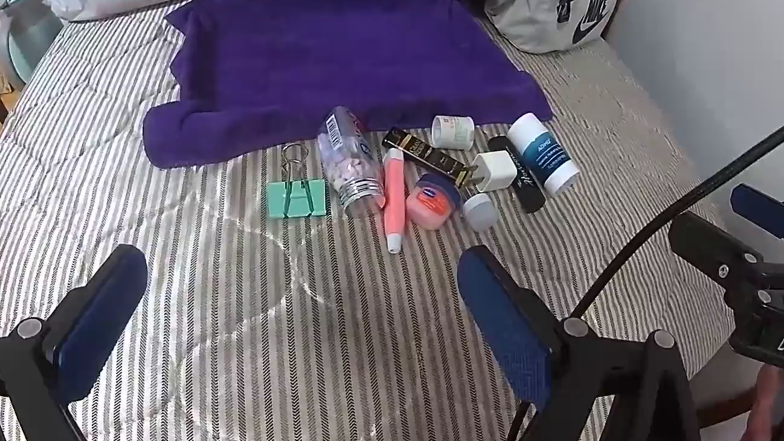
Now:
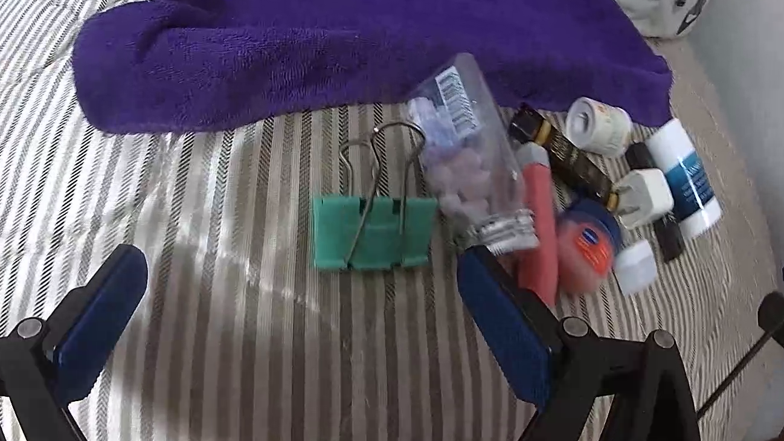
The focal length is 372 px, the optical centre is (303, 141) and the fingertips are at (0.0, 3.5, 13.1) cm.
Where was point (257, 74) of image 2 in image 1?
[240, 132]
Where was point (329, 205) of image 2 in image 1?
[273, 186]
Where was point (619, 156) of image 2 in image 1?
[470, 147]
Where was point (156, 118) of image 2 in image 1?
[190, 159]
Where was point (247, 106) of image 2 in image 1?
[235, 148]
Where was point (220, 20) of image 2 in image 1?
[216, 105]
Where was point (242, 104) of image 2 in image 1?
[233, 148]
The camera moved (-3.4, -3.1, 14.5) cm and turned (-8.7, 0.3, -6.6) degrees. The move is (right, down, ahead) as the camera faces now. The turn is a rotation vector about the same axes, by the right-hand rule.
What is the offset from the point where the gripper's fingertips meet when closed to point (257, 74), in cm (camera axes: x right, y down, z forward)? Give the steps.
Same point in image 1: (240, 132)
Lens distortion: too large to triangulate
Estimated depth ≈ 13.6 cm
Right of the camera = (x − centre x) × depth ÷ focal length = (257 − 303) × 13.6 ÷ 372 = -1.7 cm
Down from the camera = (y − centre y) × depth ÷ focal length = (74 − 141) × 13.6 ÷ 372 = -2.4 cm
From the fingertips = (right, down, depth) − fingertips = (-1.7, -2.4, 13.6) − (0.0, 3.5, 13.1) = (-1.7, -5.9, 0.5) cm
Between the fingers? no
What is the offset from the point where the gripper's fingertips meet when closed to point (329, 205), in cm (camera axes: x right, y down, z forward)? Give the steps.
Same point in image 1: (273, 186)
Lens distortion: small
Without the rotation = (273, 186) rotated by (8.7, -0.3, 6.6) degrees = (270, 126)
Disparity in y = 126 − 205 = -79 px
Pixels from centre = 126 − 141 = -15 px
Depth = (focal length × move down − pixels from centre × move ahead) ÷ disparity = (372 × (-3.1) − (-15) × 14.5) ÷ (-79) = (-1153.2 − (-217.5)) ÷ (-79) = -935.7 ÷ (-79) = 11.8 cm
Right of the camera = (x − centre x) × depth ÷ focal length = (329 − 303) × 11.8 ÷ 372 = 0.8 cm
Down from the camera = (y − centre y) × depth ÷ focal length = (205 − 141) × 11.8 ÷ 372 = 2.0 cm
From the fingertips = (right, down, depth) − fingertips = (0.8, 2.0, 11.8) − (0.0, 3.5, 13.1) = (0.8, -1.5, -1.3) cm
Between the fingers? maybe
